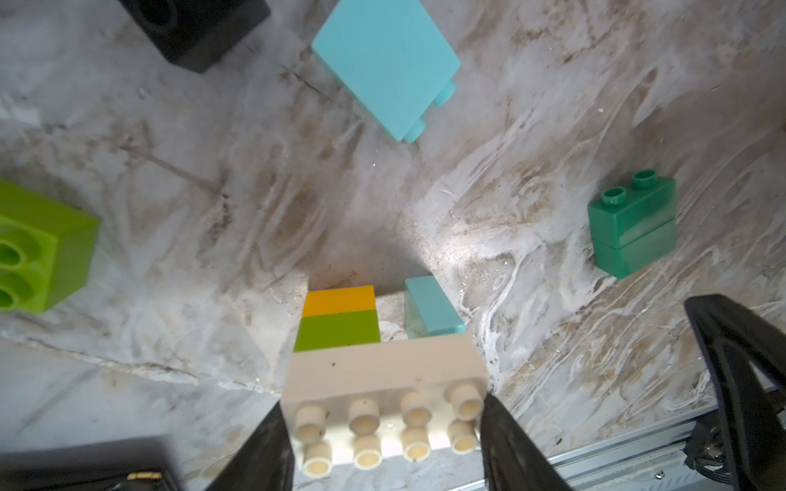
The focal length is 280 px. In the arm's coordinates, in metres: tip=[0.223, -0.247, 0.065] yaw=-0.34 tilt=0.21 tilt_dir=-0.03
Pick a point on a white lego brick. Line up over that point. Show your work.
White lego brick: pixel (345, 384)
Where the gripper would land: (388, 411)
Offset right in the image ≈ -0.014 m
Offset up in the image ≈ 0.017 m
Image right, in the arm's axes = (cos(yaw), sin(yaw)) = (cos(-0.34), sin(-0.34)) = (0.943, -0.333)
Image up, in the arm's axes = (-sin(yaw), cos(yaw)) = (0.333, 0.943)
Move = offset right × image right + offset up × image up = -0.014 × (0.943, -0.333) + 0.017 × (0.333, 0.943) = (-0.008, 0.021) m
New position = tip + move = (0.223, -0.247) + (-0.008, 0.021) = (0.215, -0.226) m
Length of the move = √((-0.008)² + 0.021²) = 0.022 m
Lined up before moving (within 0.02 m)? 0.022 ≥ 0.02, so no
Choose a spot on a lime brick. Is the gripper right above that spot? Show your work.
Lime brick: pixel (350, 328)
Where the gripper would land: (388, 411)
Offset right in the image ≈ -0.010 m
Offset up in the image ≈ 0.019 m
Image right, in the arm's axes = (cos(yaw), sin(yaw)) = (cos(-0.34), sin(-0.34)) = (0.943, -0.333)
Image up, in the arm's axes = (-sin(yaw), cos(yaw)) = (0.333, 0.943)
Move = offset right × image right + offset up × image up = -0.010 × (0.943, -0.333) + 0.019 × (0.333, 0.943) = (-0.003, 0.021) m
New position = tip + move = (0.223, -0.247) + (-0.003, 0.021) = (0.220, -0.226) m
Length of the move = √((-0.003)² + 0.021²) = 0.021 m
Lined up (within 0.02 m)? 0.021 ≥ 0.02, so no
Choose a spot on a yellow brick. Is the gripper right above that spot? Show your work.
Yellow brick: pixel (339, 300)
Where the gripper would land: (388, 411)
Offset right in the image ≈ -0.013 m
Offset up in the image ≈ 0.020 m
Image right, in the arm's axes = (cos(yaw), sin(yaw)) = (cos(-0.34), sin(-0.34)) = (0.943, -0.333)
Image up, in the arm's axes = (-sin(yaw), cos(yaw)) = (0.333, 0.943)
Move = offset right × image right + offset up × image up = -0.013 × (0.943, -0.333) + 0.020 × (0.333, 0.943) = (-0.006, 0.023) m
New position = tip + move = (0.223, -0.247) + (-0.006, 0.023) = (0.217, -0.224) m
Length of the move = √((-0.006)² + 0.023²) = 0.024 m
Lined up (within 0.02 m)? 0.024 ≥ 0.02, so no
